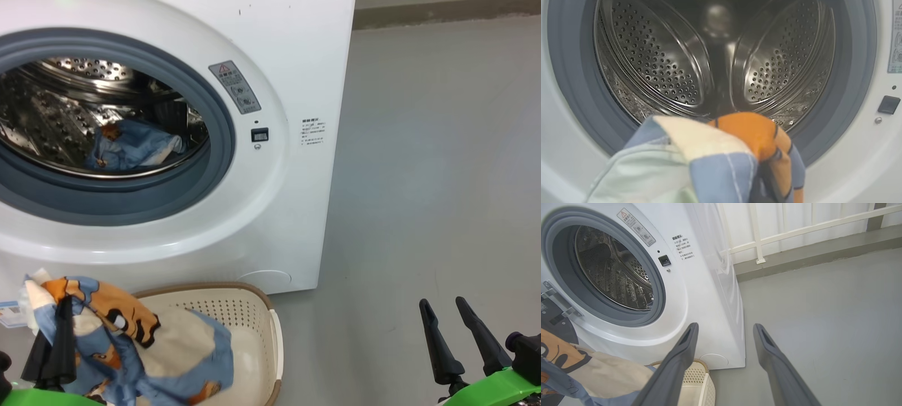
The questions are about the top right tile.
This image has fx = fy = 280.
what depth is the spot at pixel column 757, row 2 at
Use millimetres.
The distance from the camera to the spot at pixel column 757, row 2 is 576 millimetres.
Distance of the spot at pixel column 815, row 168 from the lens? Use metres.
The z-distance from the camera to the spot at pixel column 815, row 168 is 0.361 metres.
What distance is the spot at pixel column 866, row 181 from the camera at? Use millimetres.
The spot at pixel column 866, row 181 sits 354 millimetres from the camera.
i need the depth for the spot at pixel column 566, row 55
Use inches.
The estimated depth of the spot at pixel column 566, row 55 from the camera is 11.3 inches.
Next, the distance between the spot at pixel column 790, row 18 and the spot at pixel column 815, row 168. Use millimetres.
The Euclidean distance from the spot at pixel column 790, row 18 to the spot at pixel column 815, row 168 measures 359 millimetres.
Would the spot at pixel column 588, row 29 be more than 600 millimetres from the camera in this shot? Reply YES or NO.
NO
